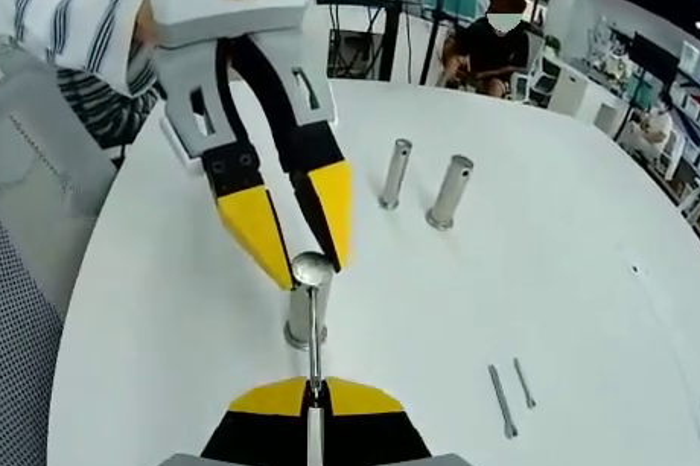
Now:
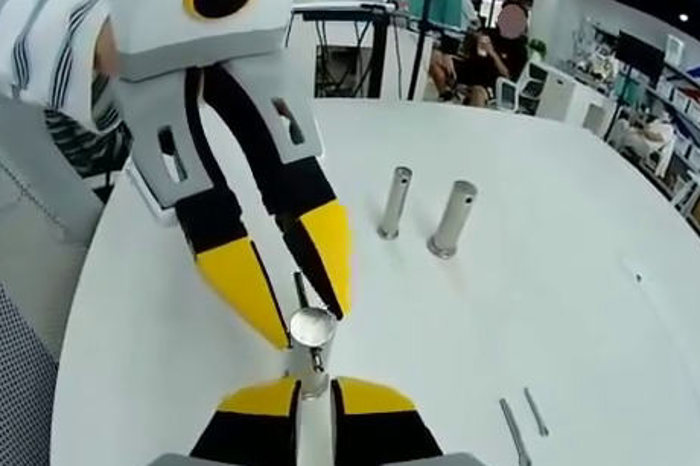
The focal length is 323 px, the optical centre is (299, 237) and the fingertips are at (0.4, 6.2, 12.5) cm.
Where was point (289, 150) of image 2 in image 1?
[305, 113]
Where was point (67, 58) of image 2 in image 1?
[108, 26]
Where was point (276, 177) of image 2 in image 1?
[291, 137]
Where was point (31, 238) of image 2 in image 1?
[44, 202]
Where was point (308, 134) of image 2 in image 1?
[322, 101]
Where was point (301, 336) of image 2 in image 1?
[302, 276]
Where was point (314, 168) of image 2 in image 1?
[326, 131]
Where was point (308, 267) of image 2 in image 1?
[312, 218]
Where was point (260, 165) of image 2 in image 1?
[278, 126]
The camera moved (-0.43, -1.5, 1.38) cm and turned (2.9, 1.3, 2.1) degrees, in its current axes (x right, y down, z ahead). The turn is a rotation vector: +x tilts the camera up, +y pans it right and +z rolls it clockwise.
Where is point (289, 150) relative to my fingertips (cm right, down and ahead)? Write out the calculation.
Match in image 1: (305, 113)
Lens distortion: too large to triangulate
Depth ≈ 13.3 cm
Right of the camera = (x - centre x) * depth / focal length = (289 - 299) * 13.3 / 323 = -0.4 cm
Down from the camera = (y - centre y) * depth / focal length = (150 - 237) * 13.3 / 323 = -3.6 cm
Offset = (right, down, depth) - fingertips = (-0.4, -3.6, 13.3) - (0.4, 6.2, 12.5) = (-0.8, -9.8, 0.8) cm
Is that point where the fingertips would close? no
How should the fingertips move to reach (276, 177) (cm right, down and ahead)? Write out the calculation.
Match in image 1: (291, 137)
Lens distortion: too large to triangulate
Depth ≈ 13.2 cm
Right of the camera = (x - centre x) * depth / focal length = (276 - 299) * 13.2 / 323 = -0.9 cm
Down from the camera = (y - centre y) * depth / focal length = (177 - 237) * 13.2 / 323 = -2.5 cm
Offset = (right, down, depth) - fingertips = (-0.9, -2.5, 13.2) - (0.4, 6.2, 12.5) = (-1.3, -8.7, 0.7) cm
Is that point where the fingertips would close? no
